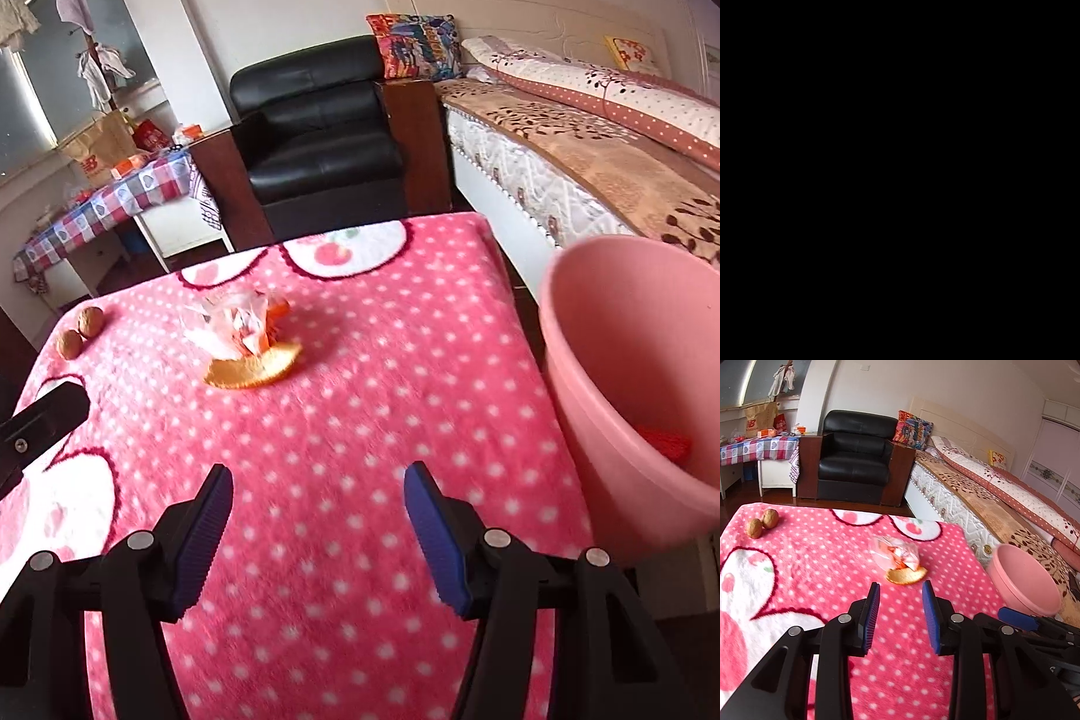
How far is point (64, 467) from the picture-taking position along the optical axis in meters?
0.210

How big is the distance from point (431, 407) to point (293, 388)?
0.285 ft

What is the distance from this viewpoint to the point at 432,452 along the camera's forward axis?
0.175m

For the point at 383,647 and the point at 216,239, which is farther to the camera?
the point at 216,239

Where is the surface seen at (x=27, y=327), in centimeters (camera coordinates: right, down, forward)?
(-177.0, -21.1, 132.1)

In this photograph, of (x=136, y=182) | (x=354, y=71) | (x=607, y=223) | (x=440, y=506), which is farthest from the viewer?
(x=354, y=71)

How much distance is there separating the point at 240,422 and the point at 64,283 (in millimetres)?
1969

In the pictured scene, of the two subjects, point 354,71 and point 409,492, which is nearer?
point 409,492

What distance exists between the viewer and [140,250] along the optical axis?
71.36 inches

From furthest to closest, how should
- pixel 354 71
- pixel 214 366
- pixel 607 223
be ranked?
pixel 354 71
pixel 607 223
pixel 214 366

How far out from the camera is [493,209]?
92.1 centimetres

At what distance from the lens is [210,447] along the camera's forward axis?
20.4 cm

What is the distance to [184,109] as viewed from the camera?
1.375m

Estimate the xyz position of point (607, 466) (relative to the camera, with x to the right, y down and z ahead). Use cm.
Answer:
(12.4, 5.0, 14.2)

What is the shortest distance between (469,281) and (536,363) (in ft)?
0.251

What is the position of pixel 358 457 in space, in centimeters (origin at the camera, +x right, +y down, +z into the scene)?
(0.0, 5.0, 18.3)

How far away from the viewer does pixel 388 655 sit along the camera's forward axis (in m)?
0.110

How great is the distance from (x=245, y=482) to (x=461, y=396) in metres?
0.127

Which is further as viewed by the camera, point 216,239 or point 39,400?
point 216,239

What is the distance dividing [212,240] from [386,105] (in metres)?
0.918

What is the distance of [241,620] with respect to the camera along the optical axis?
0.422ft

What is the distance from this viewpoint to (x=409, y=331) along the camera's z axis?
0.773 ft
